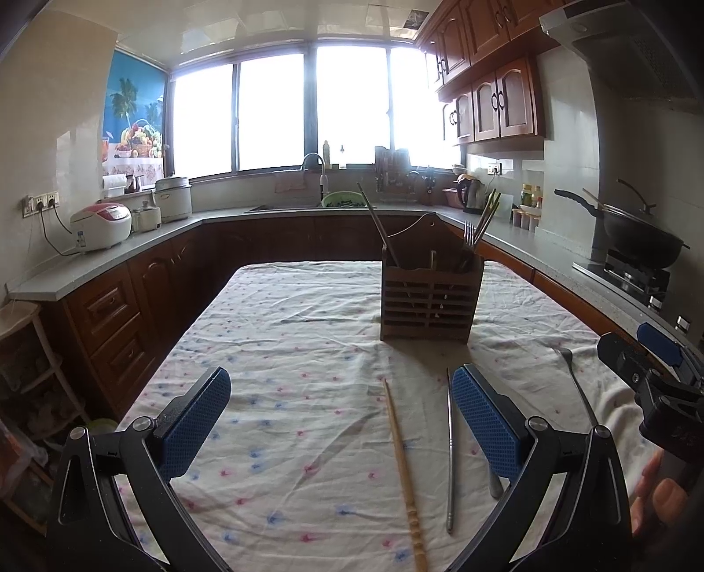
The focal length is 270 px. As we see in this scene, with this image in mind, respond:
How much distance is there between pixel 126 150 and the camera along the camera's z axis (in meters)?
1.347

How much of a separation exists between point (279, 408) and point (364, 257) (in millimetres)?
1382

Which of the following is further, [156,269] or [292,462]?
[156,269]

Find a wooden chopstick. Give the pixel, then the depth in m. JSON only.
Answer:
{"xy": [402, 466], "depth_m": 0.207}

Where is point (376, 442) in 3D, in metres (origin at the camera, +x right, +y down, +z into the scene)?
(0.037, 0.151, 0.235)

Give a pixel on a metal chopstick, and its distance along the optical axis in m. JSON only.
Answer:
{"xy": [451, 456], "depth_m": 0.208}

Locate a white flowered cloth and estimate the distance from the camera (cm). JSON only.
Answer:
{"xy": [285, 352], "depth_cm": 37.9}

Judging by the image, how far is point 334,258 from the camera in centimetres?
161.1

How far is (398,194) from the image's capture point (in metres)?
1.822

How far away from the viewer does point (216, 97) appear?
179.0 cm

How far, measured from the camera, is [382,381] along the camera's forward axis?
12.59 inches

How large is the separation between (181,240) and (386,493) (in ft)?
4.901

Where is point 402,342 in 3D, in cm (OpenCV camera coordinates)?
(9.6, 8.1, 39.9)

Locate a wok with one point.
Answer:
(638, 237)

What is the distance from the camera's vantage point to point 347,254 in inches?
62.86

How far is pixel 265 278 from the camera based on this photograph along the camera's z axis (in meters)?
0.656

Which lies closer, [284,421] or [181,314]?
[284,421]

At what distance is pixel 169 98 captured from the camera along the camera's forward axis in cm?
167.3

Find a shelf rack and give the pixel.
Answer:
[26, 352]

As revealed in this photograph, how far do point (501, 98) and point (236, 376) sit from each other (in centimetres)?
159.1

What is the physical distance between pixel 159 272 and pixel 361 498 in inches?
51.04

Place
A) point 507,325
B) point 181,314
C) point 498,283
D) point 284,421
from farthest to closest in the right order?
point 181,314
point 498,283
point 507,325
point 284,421

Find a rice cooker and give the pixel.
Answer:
(101, 226)
